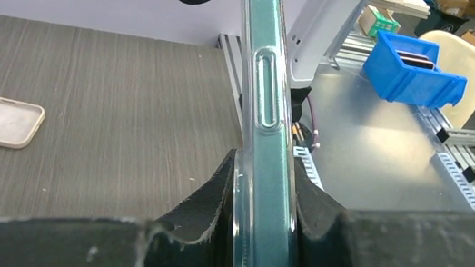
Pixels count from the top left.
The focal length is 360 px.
Q: Which is the more distant of the blue bin seen at (x=397, y=81) and the beige phone case?
A: The more distant is the blue bin.
Q: Planning a pinch grasp on the blue bin seen at (x=397, y=81): how wide is it?
A: Around 25 centimeters, I'd say.
